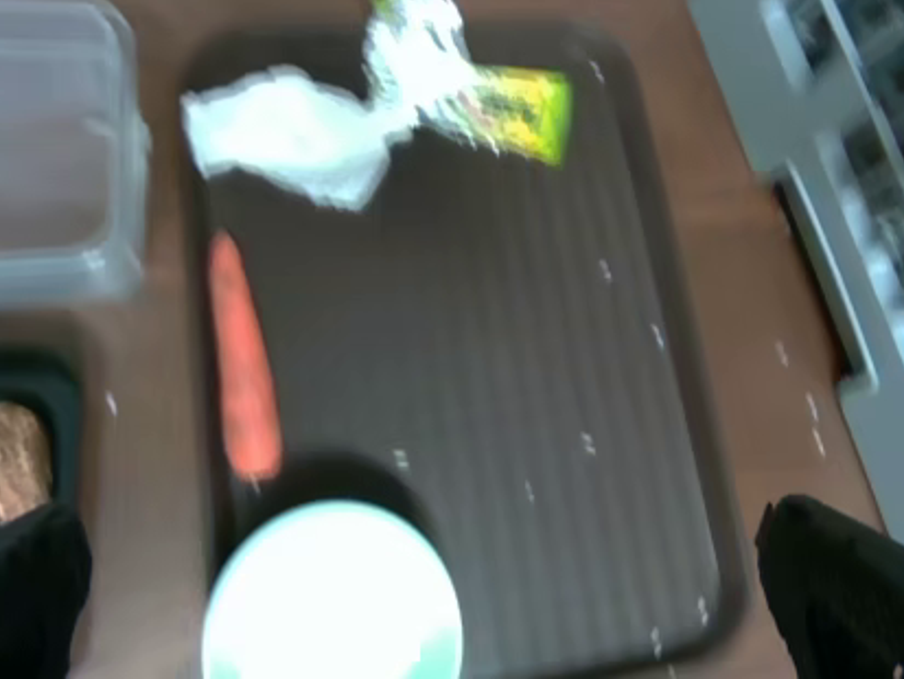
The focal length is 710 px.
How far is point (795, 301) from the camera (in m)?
0.480
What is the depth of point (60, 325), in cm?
38.6
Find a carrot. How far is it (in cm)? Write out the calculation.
Pixel: (248, 382)
Opposite edges: (234, 244), (256, 480)
Apparent span = sqrt((256 - 234)^2 + (480 - 244)^2) = 237 px
Real span: about 13.0 cm
Distance from the camera = focal length * real span / apparent span = 710 * 13.0 / 237 = 38.9 cm
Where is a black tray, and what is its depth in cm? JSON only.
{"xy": [487, 358], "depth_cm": 42.5}
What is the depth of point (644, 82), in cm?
50.3
